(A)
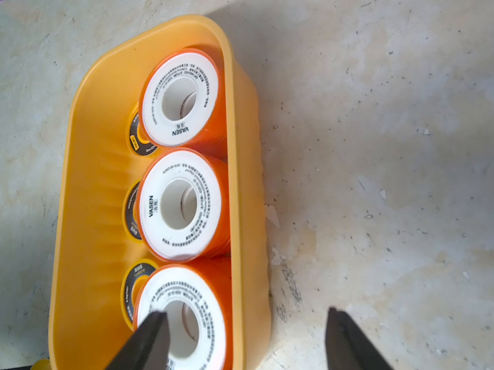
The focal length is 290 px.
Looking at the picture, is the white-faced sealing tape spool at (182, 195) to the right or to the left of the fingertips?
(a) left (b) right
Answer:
a
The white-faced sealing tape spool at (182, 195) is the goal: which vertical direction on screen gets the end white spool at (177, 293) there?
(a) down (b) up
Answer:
b
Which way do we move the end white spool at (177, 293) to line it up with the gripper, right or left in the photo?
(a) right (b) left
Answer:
a
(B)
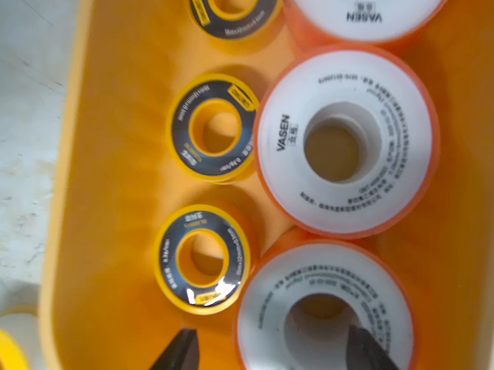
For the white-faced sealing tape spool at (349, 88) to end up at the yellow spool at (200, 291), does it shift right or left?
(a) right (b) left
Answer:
b
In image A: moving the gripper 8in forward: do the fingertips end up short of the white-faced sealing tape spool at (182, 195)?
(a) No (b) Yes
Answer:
a
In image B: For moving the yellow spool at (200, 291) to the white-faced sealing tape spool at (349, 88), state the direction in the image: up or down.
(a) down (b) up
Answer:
b
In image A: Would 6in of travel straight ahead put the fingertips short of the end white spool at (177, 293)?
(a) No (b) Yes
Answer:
a
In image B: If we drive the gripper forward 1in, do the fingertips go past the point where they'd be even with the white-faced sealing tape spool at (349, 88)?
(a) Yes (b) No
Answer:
b
